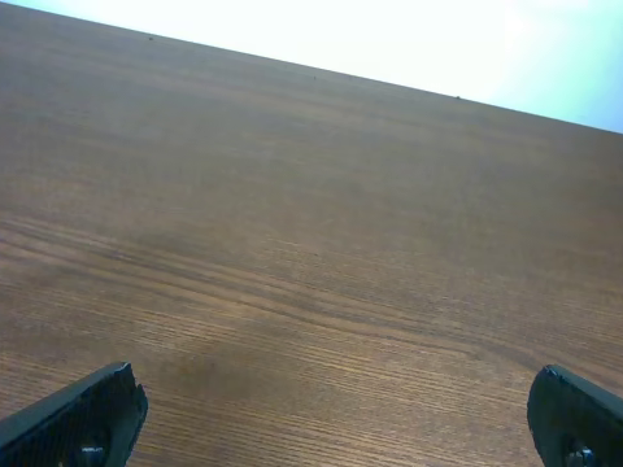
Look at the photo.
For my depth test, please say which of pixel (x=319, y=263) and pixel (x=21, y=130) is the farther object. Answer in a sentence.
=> Between pixel (x=319, y=263) and pixel (x=21, y=130), the one lying at greater depth is pixel (x=21, y=130).
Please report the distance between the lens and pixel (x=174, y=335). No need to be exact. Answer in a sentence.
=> From the viewpoint of this photo, pixel (x=174, y=335) is 26 centimeters away.
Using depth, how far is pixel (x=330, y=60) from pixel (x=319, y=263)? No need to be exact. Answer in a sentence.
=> The distance of pixel (x=330, y=60) from pixel (x=319, y=263) is about 37 centimeters.
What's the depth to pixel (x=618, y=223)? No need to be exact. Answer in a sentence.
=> From where the picture was taken, pixel (x=618, y=223) is about 40 centimeters away.
